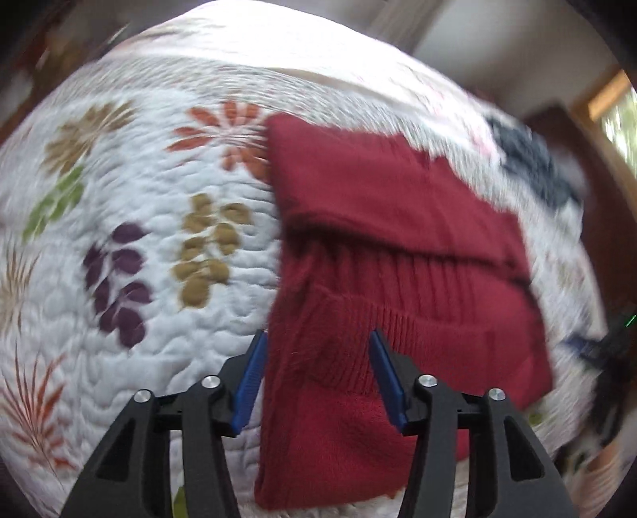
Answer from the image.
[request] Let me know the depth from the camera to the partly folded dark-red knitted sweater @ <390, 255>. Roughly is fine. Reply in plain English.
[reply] Maybe 22 cm.
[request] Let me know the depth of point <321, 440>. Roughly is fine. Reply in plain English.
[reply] Maybe 13 cm.
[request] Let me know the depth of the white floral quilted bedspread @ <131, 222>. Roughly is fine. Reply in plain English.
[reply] Maybe 14 cm.
